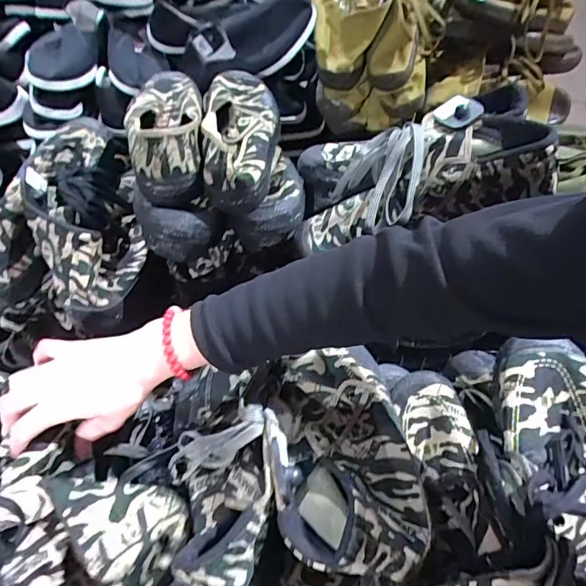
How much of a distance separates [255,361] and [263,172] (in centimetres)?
20.5

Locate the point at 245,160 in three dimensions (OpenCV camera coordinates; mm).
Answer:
(-52, -144, 487)

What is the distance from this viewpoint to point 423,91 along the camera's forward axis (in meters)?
0.76

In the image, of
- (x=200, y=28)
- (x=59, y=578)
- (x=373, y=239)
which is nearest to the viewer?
(x=373, y=239)

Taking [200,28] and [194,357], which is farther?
[200,28]

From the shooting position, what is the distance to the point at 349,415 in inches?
17.29

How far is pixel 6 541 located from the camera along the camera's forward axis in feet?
1.25

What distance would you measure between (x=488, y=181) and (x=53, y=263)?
464 millimetres

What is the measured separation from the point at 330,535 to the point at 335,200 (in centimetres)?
36.7

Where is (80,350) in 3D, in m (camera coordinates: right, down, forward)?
(-0.201, 0.054, 0.423)

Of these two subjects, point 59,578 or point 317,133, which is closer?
point 59,578

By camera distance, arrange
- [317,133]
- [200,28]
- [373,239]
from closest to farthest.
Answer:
[373,239] < [200,28] < [317,133]

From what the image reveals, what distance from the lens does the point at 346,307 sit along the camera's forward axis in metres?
0.34

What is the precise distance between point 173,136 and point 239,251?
0.694 ft

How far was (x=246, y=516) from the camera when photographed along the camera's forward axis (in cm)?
32.0

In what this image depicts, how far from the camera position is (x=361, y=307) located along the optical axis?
1.102 feet

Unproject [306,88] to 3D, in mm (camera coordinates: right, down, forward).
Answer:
(25, -388, 849)

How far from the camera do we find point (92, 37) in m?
0.69

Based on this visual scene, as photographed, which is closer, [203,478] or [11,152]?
[203,478]

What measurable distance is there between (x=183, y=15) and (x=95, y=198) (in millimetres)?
357

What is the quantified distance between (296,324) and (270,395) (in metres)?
0.11

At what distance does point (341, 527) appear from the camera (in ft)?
1.14

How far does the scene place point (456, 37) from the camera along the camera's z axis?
787 mm
